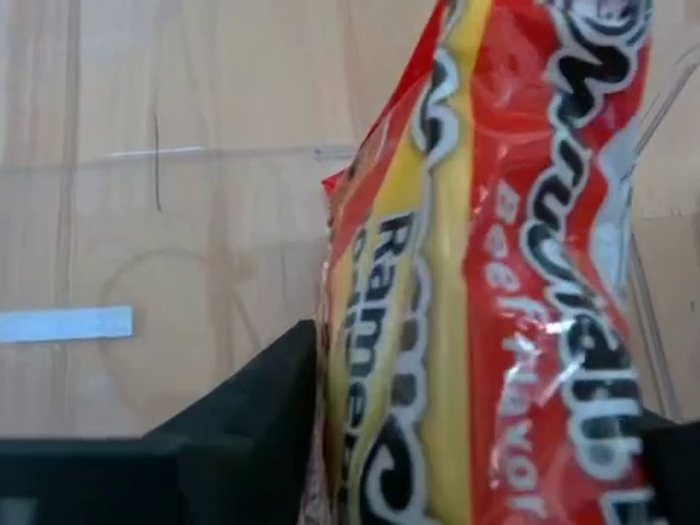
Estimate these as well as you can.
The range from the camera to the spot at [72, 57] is 16.6 centimeters.
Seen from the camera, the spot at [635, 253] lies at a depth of 16.3 centimeters.
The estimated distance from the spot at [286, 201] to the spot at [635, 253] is 12.0 centimeters.
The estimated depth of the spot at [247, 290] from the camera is 15.0 centimeters.
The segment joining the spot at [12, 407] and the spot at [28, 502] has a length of 12.8 centimeters.
